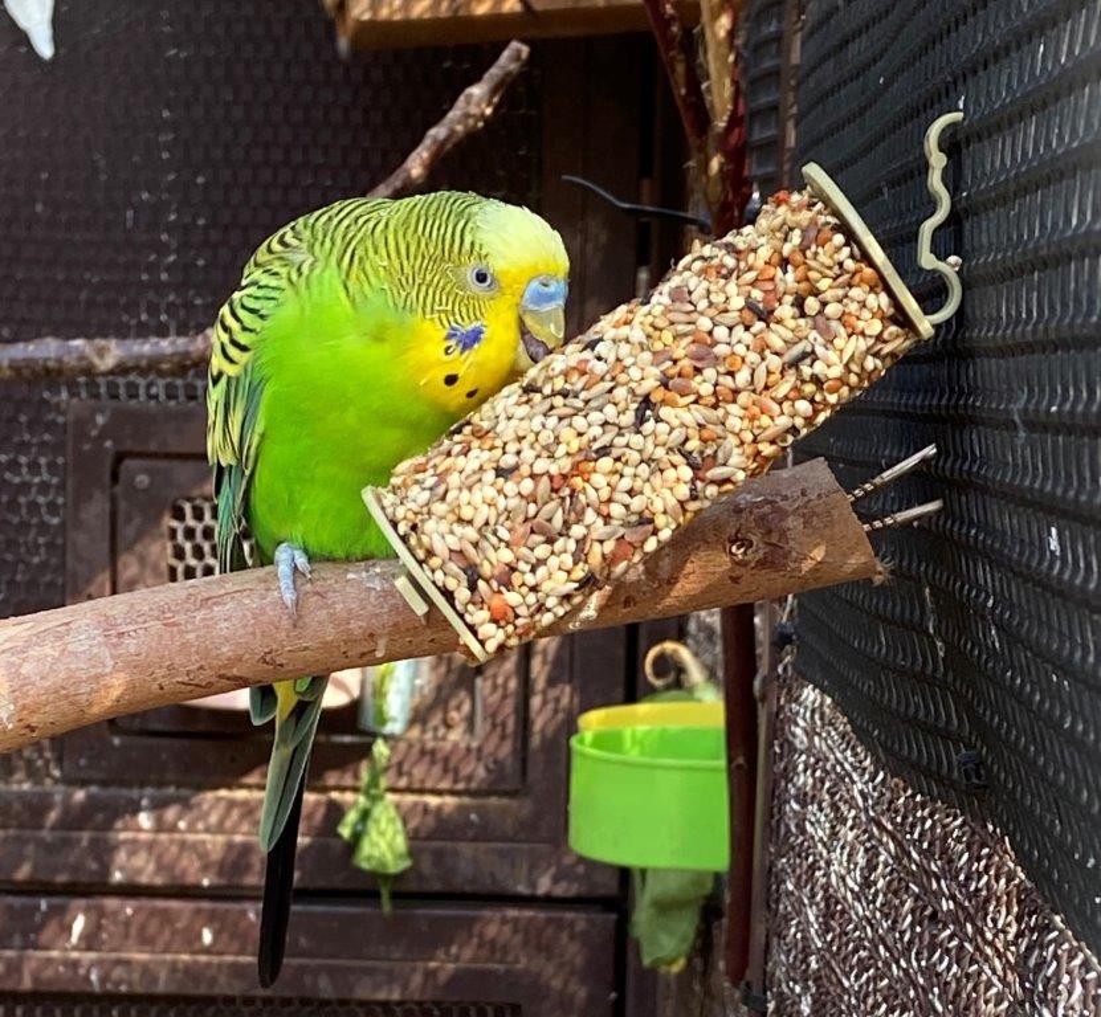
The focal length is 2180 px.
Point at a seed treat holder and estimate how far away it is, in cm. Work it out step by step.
Location: (655, 415)
Opposite edges: (406, 600), (962, 118)
Span in the image = sqrt((962 - 406)^2 + (600 - 118)^2) = 736 px
Real span: about 15.7 cm
Depth = focal length * real span / span in the image = 2180 * 15.7 / 736 = 46.5 cm
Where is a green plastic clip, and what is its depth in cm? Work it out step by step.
Location: (940, 219)
Opposite edges: (937, 118), (940, 322)
Span in the image = sqrt((940 - 937)^2 + (322 - 118)^2) = 204 px
Real span: about 4.4 cm
Depth = focal length * real span / span in the image = 2180 * 4.4 / 204 = 47.0 cm
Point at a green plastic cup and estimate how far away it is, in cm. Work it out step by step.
Location: (651, 797)
Opposite edges: (570, 777), (729, 817)
Span in the image = sqrt((729 - 570)^2 + (817 - 777)^2) = 164 px
Real span: about 5.3 cm
Depth = focal length * real span / span in the image = 2180 * 5.3 / 164 = 70.5 cm
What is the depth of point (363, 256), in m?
0.56
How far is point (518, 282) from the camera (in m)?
0.53
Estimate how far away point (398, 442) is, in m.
0.56
